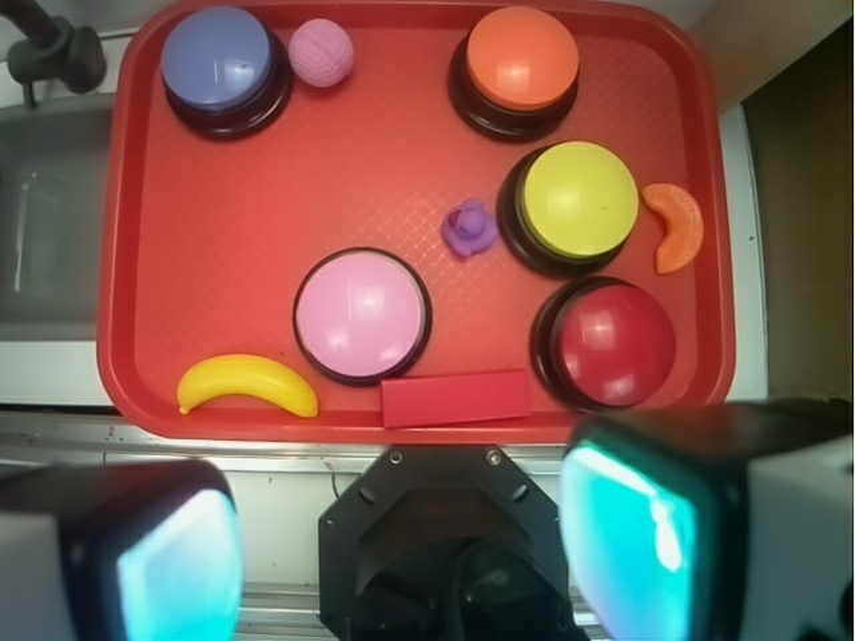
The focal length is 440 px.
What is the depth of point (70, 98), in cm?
28.9
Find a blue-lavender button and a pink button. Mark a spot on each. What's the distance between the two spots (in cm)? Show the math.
Blue-lavender button: at (217, 55), depth ≈ 25.9 cm
Pink button: at (361, 314), depth ≈ 24.9 cm
Difference in the image plane ≈ 18.4 cm
Depth difference = 25.9 - 24.9 = 1.0 cm
Distance = √(difference in the image plane² + depth difference²) = √(18.4² + 1.0²) = 18.4 cm
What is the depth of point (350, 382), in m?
0.266
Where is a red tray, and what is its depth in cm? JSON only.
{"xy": [201, 266], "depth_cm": 28.3}
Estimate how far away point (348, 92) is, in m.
0.291
